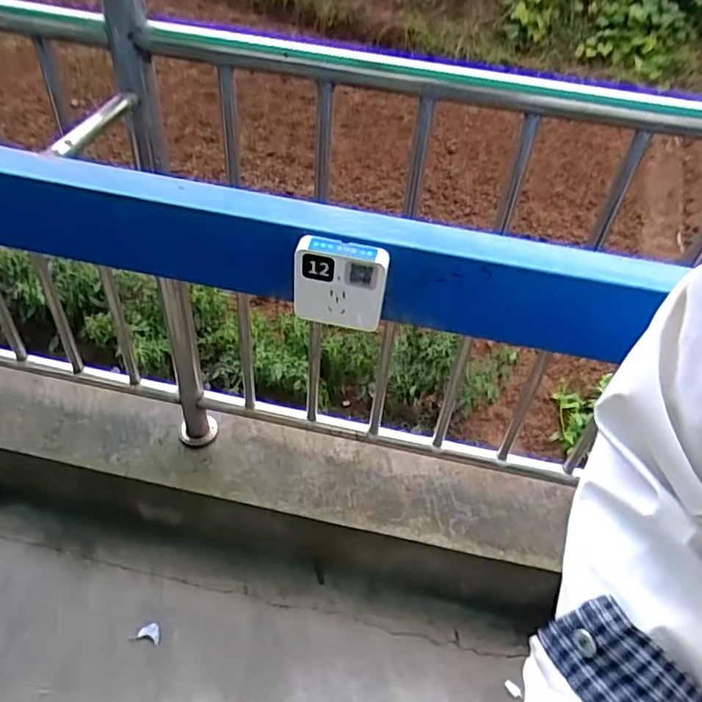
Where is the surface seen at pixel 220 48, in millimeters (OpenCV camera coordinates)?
(-151, -350, 649)

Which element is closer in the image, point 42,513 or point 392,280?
point 392,280

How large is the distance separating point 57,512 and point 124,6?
1012mm

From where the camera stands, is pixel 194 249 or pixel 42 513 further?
pixel 42 513

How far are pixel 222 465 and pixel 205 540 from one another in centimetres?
19.6

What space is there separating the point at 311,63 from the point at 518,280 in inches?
13.87

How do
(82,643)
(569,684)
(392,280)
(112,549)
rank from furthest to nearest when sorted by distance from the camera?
(112,549) > (82,643) > (392,280) > (569,684)

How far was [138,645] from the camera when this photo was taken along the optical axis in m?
1.07

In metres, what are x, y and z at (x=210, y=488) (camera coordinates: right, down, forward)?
(-0.280, 0.274, 1.115)

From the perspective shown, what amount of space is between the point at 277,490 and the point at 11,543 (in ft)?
1.86

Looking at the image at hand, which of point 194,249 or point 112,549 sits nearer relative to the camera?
point 194,249

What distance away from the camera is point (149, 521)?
47.92 inches

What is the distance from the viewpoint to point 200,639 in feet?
3.60

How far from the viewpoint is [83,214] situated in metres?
0.56

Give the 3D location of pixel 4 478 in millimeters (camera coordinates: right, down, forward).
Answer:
(-721, 265, 1167)

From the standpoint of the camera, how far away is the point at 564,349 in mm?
567

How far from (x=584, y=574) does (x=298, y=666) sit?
3.088 ft

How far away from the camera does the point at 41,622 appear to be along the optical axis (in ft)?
3.53

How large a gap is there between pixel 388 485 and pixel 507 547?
25.9 centimetres

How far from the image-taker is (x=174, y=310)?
0.96 meters

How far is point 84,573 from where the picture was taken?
1.14m

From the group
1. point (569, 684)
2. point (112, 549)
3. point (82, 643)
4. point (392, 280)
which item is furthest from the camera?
point (112, 549)

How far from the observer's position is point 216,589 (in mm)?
1159
